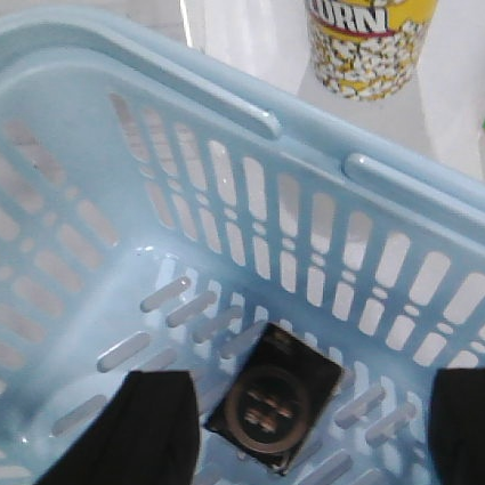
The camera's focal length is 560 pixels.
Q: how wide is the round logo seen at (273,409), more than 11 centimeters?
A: Nope.
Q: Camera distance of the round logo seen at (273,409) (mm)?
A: Approx. 340 millimeters.
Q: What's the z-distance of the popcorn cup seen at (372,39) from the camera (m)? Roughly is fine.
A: Approx. 0.38 meters.
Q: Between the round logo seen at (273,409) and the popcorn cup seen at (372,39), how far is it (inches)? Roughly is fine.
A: Approx. 10 inches.
